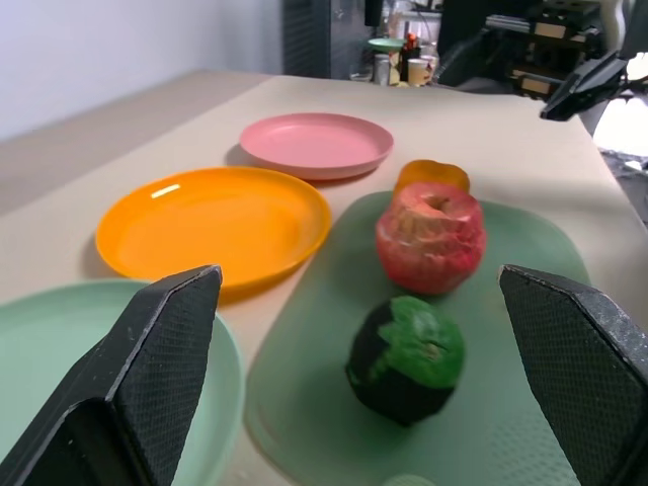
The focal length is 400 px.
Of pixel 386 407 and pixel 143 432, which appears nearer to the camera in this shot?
pixel 143 432

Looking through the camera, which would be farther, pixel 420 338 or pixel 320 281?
pixel 320 281

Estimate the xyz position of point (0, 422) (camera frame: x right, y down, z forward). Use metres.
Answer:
(-0.165, 0.091, 0.201)

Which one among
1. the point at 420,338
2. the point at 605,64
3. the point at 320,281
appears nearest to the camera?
the point at 420,338

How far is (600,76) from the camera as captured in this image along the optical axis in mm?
223

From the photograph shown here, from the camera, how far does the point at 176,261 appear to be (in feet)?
1.030

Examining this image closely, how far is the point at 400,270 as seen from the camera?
266 mm

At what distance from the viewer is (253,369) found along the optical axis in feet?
0.761

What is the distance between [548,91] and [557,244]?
14.1 centimetres

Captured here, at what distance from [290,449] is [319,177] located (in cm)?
29.1

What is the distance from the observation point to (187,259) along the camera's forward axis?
1.041ft

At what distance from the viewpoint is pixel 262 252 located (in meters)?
0.327

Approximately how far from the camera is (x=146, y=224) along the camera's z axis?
0.354 meters

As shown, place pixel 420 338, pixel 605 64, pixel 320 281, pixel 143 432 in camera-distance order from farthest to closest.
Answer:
pixel 320 281
pixel 605 64
pixel 420 338
pixel 143 432

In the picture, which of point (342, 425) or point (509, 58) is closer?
point (342, 425)

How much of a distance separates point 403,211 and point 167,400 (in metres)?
0.209

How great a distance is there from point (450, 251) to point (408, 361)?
0.102 metres

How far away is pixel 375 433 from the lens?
0.200 m

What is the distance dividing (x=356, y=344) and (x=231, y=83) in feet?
2.420

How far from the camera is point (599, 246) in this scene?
1.129 ft

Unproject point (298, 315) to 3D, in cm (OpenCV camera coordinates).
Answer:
(-1.7, 4.8, 27.0)

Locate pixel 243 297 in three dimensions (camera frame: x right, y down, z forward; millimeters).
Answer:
(-58, 38, 286)

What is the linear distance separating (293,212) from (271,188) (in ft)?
0.145
